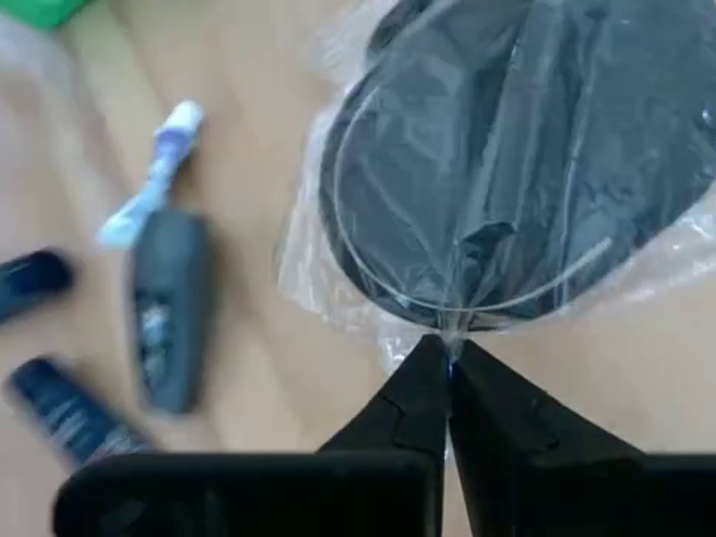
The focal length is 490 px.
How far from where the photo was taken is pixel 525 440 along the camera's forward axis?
5.9 cm

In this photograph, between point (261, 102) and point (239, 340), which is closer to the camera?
point (239, 340)

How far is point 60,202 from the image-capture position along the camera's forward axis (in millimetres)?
353

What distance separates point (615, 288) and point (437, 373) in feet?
0.55

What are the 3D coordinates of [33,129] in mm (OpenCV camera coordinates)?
(-244, -105, 381)

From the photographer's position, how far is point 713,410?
18.8 centimetres

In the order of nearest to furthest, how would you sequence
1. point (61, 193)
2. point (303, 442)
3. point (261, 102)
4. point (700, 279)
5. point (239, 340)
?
point (700, 279)
point (303, 442)
point (239, 340)
point (261, 102)
point (61, 193)

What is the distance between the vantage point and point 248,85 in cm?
31.5

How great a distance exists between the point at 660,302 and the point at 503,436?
182 millimetres

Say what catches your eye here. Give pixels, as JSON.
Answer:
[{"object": "dark disc", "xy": [542, 149]}]

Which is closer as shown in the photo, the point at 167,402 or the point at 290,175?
the point at 167,402

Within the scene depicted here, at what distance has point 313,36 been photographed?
305 millimetres

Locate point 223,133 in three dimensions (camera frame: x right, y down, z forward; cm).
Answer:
(-8.5, -8.6, 31.4)

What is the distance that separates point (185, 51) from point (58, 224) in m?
0.15

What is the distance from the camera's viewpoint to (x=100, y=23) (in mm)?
381

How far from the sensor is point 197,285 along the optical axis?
25.6 centimetres

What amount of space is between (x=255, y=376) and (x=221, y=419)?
3.1 cm

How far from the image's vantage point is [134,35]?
364 mm
